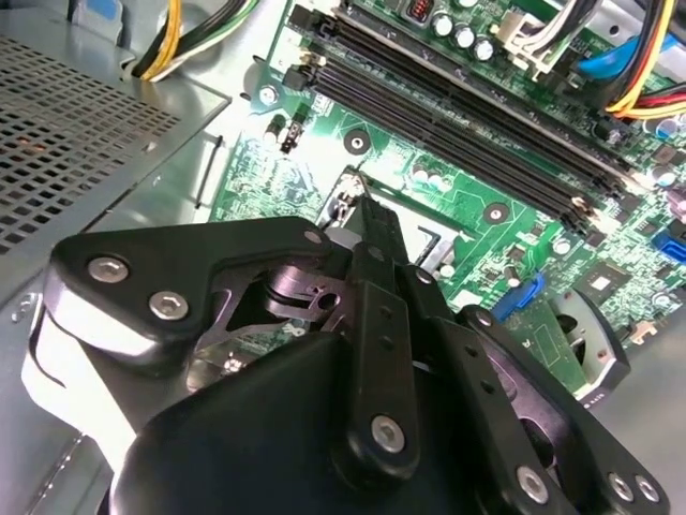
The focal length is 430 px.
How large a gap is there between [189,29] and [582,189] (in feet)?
0.609

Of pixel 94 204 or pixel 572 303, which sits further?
pixel 572 303

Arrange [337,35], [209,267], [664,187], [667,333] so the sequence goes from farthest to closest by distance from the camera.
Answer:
[667,333], [664,187], [337,35], [209,267]

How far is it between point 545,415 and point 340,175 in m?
0.133

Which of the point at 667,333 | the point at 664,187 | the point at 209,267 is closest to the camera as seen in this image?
the point at 209,267

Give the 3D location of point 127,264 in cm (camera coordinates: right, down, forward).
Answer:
(-3.8, 0.2, 7.4)

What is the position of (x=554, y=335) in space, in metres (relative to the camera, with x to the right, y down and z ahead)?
(0.094, 0.035, 0.186)

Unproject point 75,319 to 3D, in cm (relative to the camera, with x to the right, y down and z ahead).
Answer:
(-4.2, 1.0, 6.7)

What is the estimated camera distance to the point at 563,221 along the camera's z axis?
19.3 centimetres

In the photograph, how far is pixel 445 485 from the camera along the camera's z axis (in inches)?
2.69

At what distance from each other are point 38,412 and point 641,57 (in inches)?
7.80

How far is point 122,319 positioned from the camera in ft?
0.212

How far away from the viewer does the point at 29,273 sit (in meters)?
0.082

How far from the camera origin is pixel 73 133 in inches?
4.79

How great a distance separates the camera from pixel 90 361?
66 mm

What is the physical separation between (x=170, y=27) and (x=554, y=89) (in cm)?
13.5

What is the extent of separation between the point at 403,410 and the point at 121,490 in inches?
1.62

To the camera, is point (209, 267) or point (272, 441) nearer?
point (272, 441)

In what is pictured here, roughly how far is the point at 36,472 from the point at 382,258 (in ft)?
0.460

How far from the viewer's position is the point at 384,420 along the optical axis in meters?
0.066

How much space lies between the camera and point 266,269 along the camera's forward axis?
101mm

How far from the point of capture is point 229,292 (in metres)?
0.096
